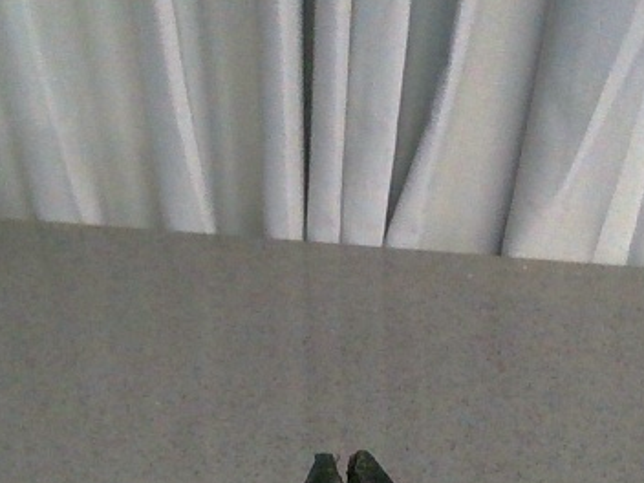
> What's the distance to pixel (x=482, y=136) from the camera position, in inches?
24.2 inches.
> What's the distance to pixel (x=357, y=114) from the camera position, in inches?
23.7 inches.
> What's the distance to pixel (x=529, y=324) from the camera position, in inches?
21.5 inches.
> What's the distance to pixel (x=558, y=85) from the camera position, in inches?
21.9 inches.
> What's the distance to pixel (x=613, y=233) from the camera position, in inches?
23.9 inches.
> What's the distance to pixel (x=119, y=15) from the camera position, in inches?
24.6 inches.
